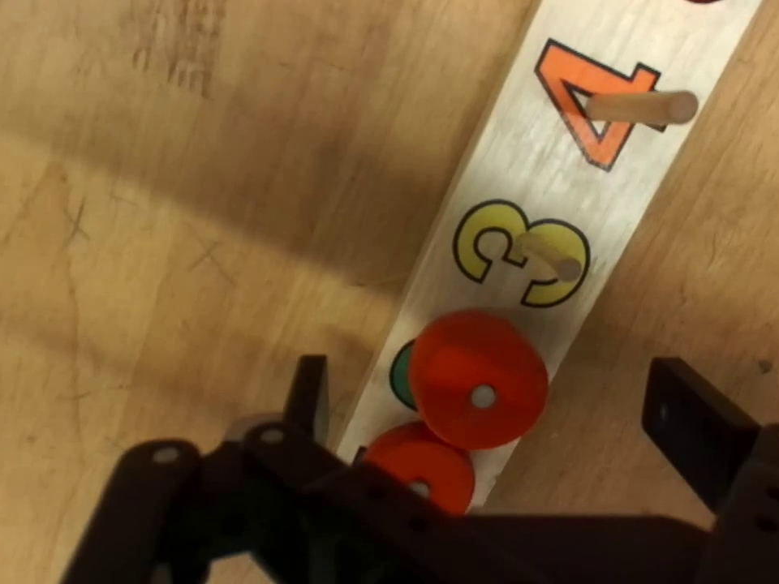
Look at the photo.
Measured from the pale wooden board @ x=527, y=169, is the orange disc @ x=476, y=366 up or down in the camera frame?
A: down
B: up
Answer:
A
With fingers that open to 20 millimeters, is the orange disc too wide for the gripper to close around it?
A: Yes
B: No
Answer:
A
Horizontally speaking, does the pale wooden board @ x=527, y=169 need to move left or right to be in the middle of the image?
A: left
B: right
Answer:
A
